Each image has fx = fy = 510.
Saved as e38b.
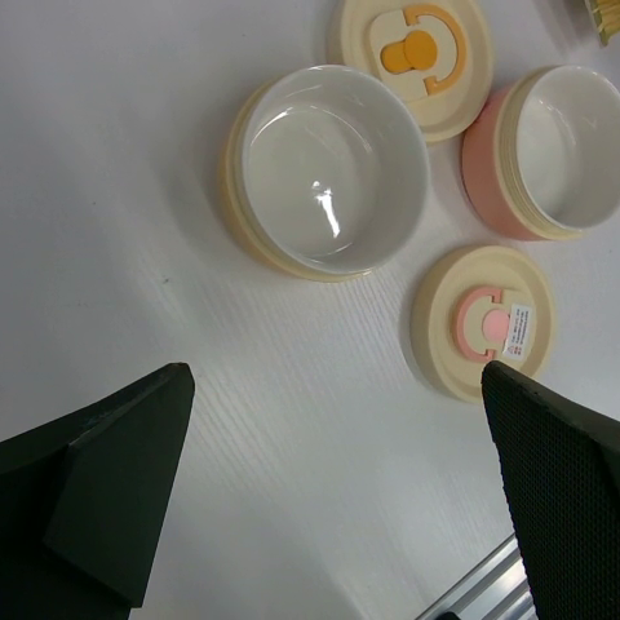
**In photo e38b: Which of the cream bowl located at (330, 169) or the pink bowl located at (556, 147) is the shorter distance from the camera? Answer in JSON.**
{"estimate": "cream bowl"}

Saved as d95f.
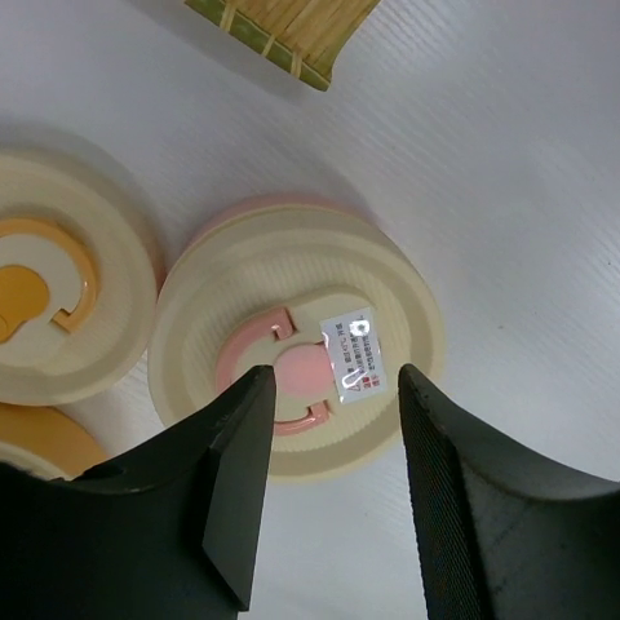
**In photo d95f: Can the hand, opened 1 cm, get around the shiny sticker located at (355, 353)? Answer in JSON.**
{"estimate": false}

